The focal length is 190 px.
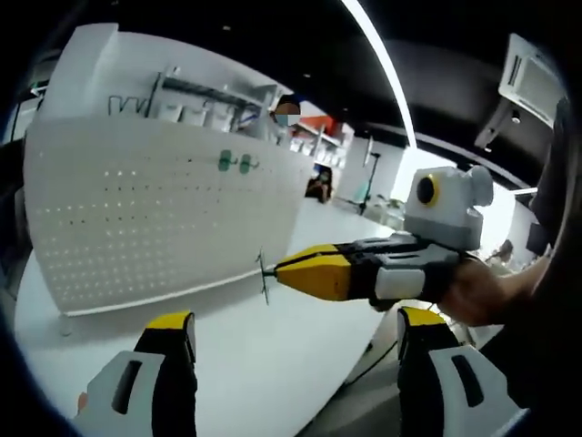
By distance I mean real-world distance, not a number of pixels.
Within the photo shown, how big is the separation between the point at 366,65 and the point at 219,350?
132.79 inches

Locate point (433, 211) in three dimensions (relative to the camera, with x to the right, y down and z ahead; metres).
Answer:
(0.111, -0.009, 0.125)

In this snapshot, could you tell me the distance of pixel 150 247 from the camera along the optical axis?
294mm

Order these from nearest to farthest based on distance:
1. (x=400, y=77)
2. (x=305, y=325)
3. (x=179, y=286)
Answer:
(x=179, y=286) < (x=305, y=325) < (x=400, y=77)

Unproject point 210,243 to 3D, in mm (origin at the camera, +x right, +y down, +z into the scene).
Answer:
(-188, 48, 406)

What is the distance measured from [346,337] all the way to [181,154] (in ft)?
1.726

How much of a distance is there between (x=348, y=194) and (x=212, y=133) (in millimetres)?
5200

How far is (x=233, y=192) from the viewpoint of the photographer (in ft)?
1.323

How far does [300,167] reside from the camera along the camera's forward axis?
1.779 ft

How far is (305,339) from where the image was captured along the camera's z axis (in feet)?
1.231

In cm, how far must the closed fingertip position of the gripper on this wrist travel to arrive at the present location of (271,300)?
38.6

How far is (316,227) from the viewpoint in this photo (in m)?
1.195

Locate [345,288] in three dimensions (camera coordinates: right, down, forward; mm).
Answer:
(31, 40, 111)

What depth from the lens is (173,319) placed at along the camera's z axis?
0.081m

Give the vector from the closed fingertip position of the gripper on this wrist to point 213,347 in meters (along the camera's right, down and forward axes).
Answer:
(-0.151, 0.187, 0.164)

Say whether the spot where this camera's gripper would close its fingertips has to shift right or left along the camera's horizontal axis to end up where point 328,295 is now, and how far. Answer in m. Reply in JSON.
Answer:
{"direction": "right", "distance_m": 0.024}

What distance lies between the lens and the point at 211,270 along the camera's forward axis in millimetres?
438

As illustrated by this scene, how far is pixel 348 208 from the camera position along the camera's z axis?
2.173 metres

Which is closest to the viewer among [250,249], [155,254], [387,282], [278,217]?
[387,282]

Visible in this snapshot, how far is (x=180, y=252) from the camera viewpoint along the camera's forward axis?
353 mm

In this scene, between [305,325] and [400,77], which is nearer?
[305,325]

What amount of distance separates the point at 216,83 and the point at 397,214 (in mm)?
3865

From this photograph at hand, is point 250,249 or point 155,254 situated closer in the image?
point 155,254

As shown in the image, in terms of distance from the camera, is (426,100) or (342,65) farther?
(426,100)

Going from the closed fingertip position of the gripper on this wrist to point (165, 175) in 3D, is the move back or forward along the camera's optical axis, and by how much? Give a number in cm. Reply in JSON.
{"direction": "forward", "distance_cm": 14.9}

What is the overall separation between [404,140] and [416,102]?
7.423ft

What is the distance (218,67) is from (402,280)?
128.72 inches
